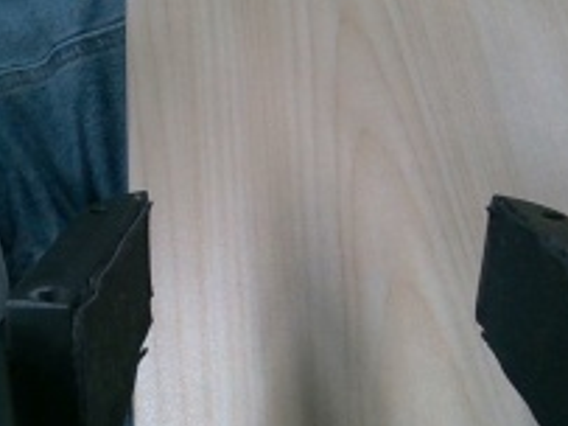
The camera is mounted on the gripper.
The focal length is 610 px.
**Of pixel [270, 348] and pixel [76, 390], which has the smaller depth?
[1] pixel [76, 390] [2] pixel [270, 348]**
[1]

**How do pixel [37, 141] and pixel [174, 393] compare, which is closer to the camera?
[1] pixel [37, 141] [2] pixel [174, 393]**
[2]

**Where along the depth axis is pixel [401, 348], counting from the camera?
[1] 253 millimeters [2] 89 millimeters [3] 150 millimeters**
[3]

**Tell me how far into the scene pixel [561, 208] sits, measured from the camera.
[1] 268 millimeters [2] 159 millimeters**
[2]

**Can you tell how far pixel [502, 169] is from the camera?
[1] 165 millimeters [2] 85 millimeters**
[1]

**Estimate, in the real 3D scene, the distance from pixel [401, 348] to pixel [174, 393].
[1] 30 millimeters [2] 56 millimeters**
[2]

